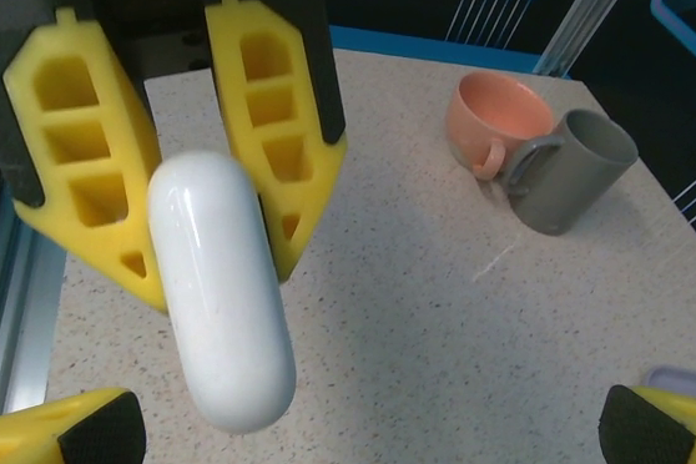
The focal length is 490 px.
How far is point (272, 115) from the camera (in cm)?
11.3
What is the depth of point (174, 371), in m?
0.336
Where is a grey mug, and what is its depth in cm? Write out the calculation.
Location: (558, 172)
Endpoints: (518, 214), (610, 120)
Apparent size = √((610 - 518)² + (214 - 120)²) = 132 px
True size ≈ 13.3 cm
Depth = focal length × true size / apparent size = 490 × 13.3 / 132 = 49.4 cm
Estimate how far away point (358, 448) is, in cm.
33.9
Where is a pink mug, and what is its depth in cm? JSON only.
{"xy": [475, 129], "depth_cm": 50.5}
